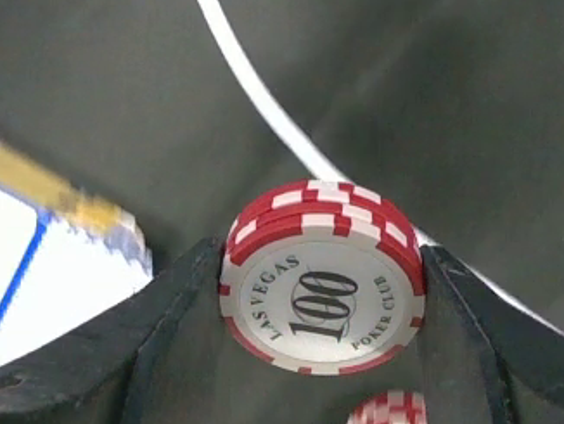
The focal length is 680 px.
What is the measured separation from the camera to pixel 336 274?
0.125 m

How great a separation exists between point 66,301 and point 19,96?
66 mm

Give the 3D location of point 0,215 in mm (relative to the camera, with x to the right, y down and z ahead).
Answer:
(-84, 1, 212)

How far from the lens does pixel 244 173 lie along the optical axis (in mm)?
217

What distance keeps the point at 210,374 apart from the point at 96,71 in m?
0.118

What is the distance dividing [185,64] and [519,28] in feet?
0.321

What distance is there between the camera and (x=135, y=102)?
0.695 ft

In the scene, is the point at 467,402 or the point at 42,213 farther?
the point at 42,213

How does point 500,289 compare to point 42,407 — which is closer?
point 42,407

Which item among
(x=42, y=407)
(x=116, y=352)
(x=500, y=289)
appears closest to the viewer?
(x=42, y=407)

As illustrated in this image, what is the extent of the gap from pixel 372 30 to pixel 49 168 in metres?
0.113

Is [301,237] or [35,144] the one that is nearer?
[301,237]

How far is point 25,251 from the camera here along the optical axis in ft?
0.711

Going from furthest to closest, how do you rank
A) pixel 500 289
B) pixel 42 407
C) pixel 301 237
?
pixel 500 289
pixel 301 237
pixel 42 407

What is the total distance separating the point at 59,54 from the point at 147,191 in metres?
0.050

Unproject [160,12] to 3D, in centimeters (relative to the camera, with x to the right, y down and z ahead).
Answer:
(-3.5, -5.8, 19.8)

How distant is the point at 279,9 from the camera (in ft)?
0.631

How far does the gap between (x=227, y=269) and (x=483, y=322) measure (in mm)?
50

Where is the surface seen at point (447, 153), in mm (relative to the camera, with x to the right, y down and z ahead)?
(50, -18, 204)

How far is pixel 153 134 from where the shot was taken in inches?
8.48

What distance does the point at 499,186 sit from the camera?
0.206 metres

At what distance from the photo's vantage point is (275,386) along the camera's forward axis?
25.2 centimetres

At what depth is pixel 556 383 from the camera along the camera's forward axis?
7.2cm
